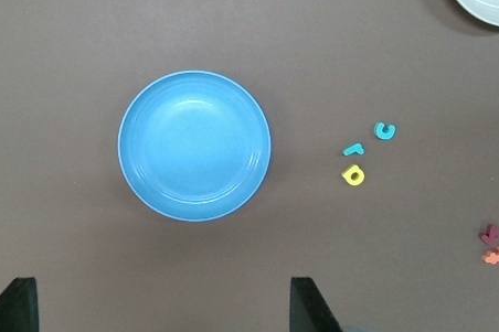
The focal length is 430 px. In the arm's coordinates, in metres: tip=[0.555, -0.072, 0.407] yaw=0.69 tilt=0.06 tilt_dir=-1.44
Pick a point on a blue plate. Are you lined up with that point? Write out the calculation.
Blue plate: pixel (194, 131)
Where the gripper would land: (194, 129)
Offset right in the picture ≈ 0.001 m
Offset up in the picture ≈ -0.002 m
Picture right, in the arm's axes = (cos(yaw), sin(yaw)) = (cos(0.69), sin(0.69)) = (0.771, 0.637)
Picture up, in the arm's axes = (-sin(yaw), cos(yaw)) = (-0.637, 0.771)
Move = offset right × picture right + offset up × picture up = 0.001 × (0.771, 0.637) + (-0.002) × (-0.637, 0.771) = (0.002, -0.001) m
New position = tip + move = (0.555, -0.072) + (0.002, -0.001) = (0.557, -0.073) m
Length of the move = √(0.002² + (-0.001)²) = 0.002 m
Lined up (within 0.02 m)? 0.002 < 0.02, so yes
